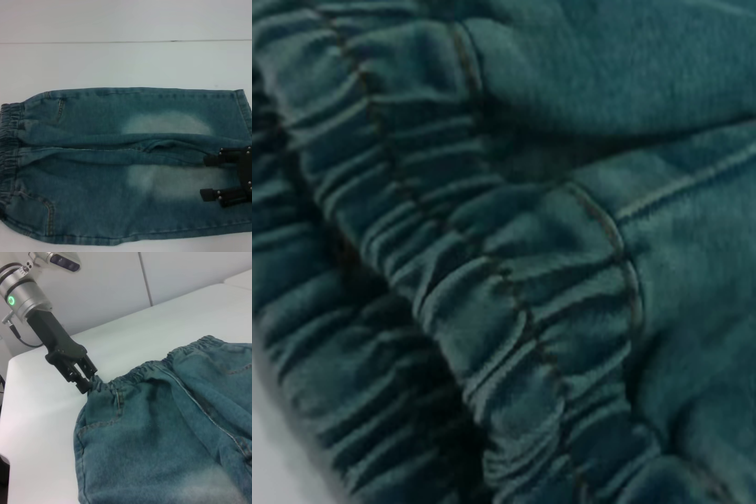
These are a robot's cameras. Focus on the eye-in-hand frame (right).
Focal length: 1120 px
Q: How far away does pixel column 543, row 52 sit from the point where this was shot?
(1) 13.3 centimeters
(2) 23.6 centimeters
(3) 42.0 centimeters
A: (2)
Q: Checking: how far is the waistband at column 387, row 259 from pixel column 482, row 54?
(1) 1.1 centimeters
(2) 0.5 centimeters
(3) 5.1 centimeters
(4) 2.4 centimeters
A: (3)
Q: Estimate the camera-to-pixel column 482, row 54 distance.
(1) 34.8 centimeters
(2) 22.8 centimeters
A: (2)
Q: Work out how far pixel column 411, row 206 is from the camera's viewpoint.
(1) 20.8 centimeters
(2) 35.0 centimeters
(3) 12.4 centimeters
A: (1)
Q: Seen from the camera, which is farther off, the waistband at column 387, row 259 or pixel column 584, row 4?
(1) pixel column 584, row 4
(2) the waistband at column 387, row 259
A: (1)
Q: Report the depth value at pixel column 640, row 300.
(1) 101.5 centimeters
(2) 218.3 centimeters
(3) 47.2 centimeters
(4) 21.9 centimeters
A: (4)
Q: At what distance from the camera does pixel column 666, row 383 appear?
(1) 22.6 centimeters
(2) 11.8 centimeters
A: (1)
